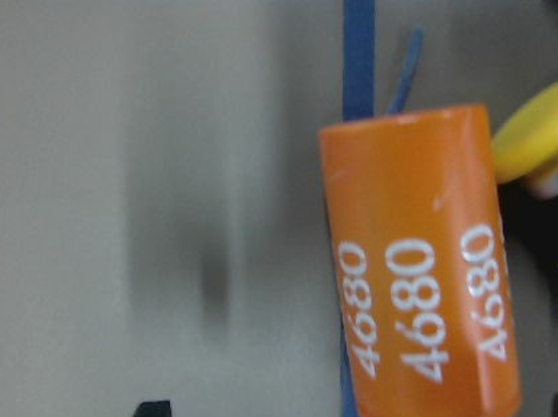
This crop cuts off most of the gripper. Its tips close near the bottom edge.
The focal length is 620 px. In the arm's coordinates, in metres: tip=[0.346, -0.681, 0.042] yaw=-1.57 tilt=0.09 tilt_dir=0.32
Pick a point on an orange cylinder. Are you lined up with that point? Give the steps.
Orange cylinder: pixel (407, 177)
Spot straight below the gripper: (355, 402)
Error right in the image ≈ 0.013 m
Error up in the image ≈ 0.060 m
Image right, in the arm's axes = (cos(yaw), sin(yaw)) = (cos(-1.57), sin(-1.57)) = (0.001, -1.000)
Image up, in the arm's axes = (-sin(yaw), cos(yaw)) = (1.000, 0.001)
Move = error right × image right + error up × image up = 0.013 × (0.001, -1.000) + 0.060 × (1.000, 0.001) = (0.060, -0.013) m
New position = tip + move = (0.346, -0.681) + (0.060, -0.013) = (0.406, -0.694) m
Length of the move = √(0.060² + (-0.013)²) = 0.061 m
Lined up (within 0.02 m)? 0.061 ≥ 0.02, so no
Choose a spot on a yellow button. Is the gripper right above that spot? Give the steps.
Yellow button: pixel (555, 116)
Spot straight below the gripper: (355, 402)
Error right in the image ≈ 0.053 m
Error up in the image ≈ 0.075 m
Image right, in the arm's axes = (cos(yaw), sin(yaw)) = (cos(-1.57), sin(-1.57)) = (0.001, -1.000)
Image up, in the arm's axes = (-sin(yaw), cos(yaw)) = (1.000, 0.001)
Move = error right × image right + error up × image up = 0.053 × (0.001, -1.000) + 0.075 × (1.000, 0.001) = (0.075, -0.053) m
New position = tip + move = (0.346, -0.681) + (0.075, -0.053) = (0.421, -0.734) m
Length of the move = √(0.075² + (-0.053)²) = 0.092 m
Lined up (within 0.02 m)? 0.092 ≥ 0.02, so no
